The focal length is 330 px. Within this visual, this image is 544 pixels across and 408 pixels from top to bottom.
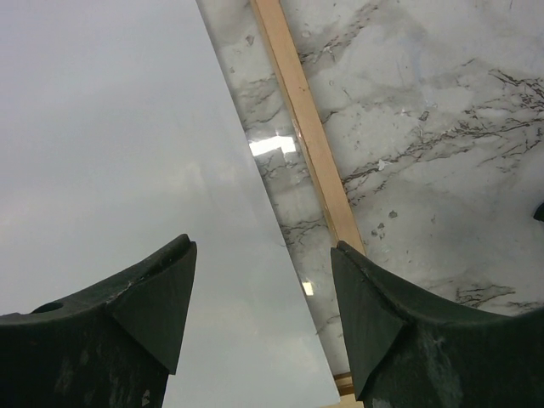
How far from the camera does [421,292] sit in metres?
0.087

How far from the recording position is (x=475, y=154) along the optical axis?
231 mm

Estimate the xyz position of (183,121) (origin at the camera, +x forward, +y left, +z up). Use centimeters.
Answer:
(26.0, 7.1, 6.6)

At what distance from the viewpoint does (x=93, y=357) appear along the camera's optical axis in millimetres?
69

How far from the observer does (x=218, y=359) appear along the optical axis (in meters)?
0.280

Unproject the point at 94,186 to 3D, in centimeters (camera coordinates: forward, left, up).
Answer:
(27.8, 15.1, 1.7)

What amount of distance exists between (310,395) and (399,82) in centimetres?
25.2

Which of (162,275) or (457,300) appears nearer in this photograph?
(162,275)

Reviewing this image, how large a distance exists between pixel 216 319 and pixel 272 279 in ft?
0.197

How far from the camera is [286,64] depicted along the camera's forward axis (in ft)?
0.743

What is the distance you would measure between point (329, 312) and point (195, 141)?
6.69 inches

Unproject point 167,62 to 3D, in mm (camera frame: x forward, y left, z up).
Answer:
(256, 83, 111)

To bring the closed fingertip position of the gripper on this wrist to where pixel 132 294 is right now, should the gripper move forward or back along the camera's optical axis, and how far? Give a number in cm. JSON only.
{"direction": "back", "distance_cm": 6.1}

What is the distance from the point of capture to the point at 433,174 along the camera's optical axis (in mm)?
237

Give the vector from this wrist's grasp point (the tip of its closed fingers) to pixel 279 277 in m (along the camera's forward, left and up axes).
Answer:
(0.114, -0.009, -0.037)

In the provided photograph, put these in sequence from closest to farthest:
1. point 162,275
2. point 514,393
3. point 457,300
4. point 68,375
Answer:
point 514,393 < point 68,375 < point 162,275 < point 457,300

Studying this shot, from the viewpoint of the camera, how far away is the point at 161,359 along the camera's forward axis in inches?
4.23

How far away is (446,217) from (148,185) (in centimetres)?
23.1

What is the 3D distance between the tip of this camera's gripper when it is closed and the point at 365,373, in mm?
69

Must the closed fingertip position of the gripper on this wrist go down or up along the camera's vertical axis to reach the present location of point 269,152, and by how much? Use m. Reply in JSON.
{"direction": "up", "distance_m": 0.060}

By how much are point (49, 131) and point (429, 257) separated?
32.3 cm

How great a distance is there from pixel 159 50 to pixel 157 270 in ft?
0.694

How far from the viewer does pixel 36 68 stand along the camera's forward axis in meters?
0.274

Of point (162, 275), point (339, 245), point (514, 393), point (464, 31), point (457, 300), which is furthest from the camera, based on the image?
point (457, 300)

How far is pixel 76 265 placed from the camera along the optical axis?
11.44 inches

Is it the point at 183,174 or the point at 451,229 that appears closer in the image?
the point at 451,229

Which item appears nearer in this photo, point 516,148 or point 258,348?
point 516,148
